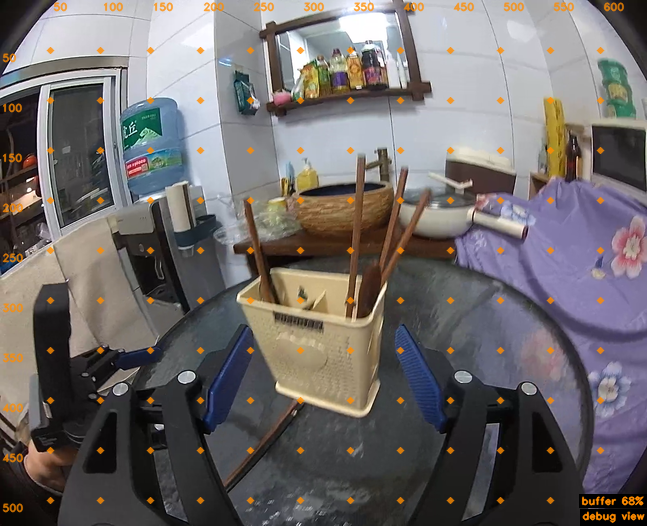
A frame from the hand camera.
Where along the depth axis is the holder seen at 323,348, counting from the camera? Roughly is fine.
222 millimeters
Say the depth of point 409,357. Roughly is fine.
98 millimeters
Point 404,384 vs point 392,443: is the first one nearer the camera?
No
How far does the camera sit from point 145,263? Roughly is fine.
881 millimeters
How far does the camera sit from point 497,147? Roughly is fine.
842 millimeters
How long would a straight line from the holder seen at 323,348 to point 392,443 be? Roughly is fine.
143 millimeters
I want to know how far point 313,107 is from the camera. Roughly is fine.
1037 millimeters
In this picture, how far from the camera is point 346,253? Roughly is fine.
782 millimeters
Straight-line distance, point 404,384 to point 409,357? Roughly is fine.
238 millimeters
